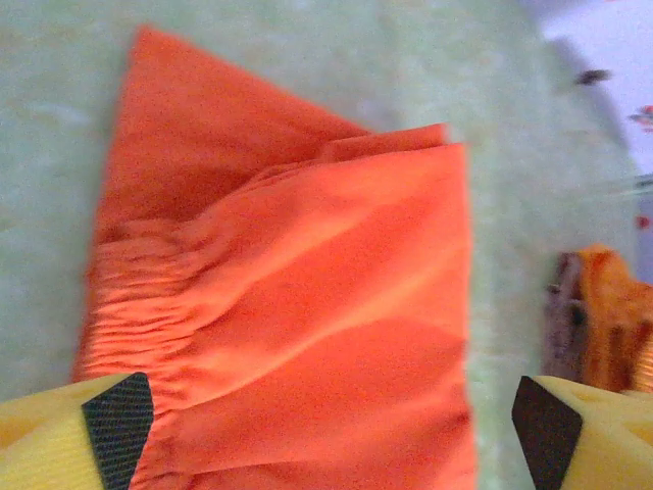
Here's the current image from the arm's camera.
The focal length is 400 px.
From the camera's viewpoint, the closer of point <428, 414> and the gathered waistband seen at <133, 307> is the gathered waistband seen at <133, 307>.
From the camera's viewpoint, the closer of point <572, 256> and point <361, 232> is point <361, 232>.
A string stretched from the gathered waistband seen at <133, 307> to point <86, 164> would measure 8.7 centimetres.
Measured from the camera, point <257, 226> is 20.8 centimetres away.
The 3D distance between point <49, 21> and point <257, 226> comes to 14.8 centimetres.
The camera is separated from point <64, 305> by 19.4 centimetres.
